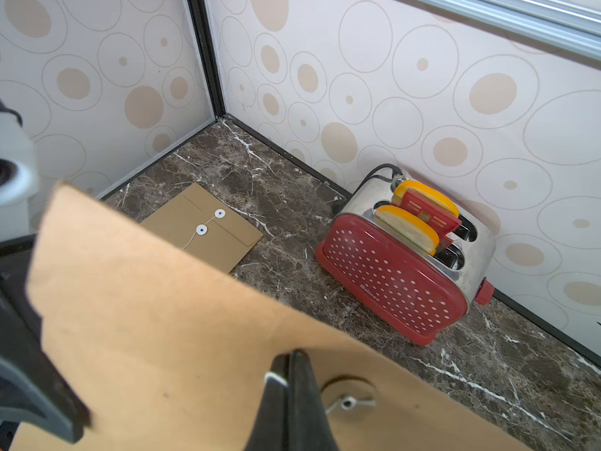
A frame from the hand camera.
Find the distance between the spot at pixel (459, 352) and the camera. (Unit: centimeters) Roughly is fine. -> Approx. 51 cm.
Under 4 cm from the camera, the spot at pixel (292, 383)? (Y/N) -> N.
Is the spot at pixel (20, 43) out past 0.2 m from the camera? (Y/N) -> Y.
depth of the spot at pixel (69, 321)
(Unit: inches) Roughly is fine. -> Approx. 3 in.
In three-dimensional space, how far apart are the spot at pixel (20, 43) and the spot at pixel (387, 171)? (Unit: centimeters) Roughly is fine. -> Approx. 68 cm.
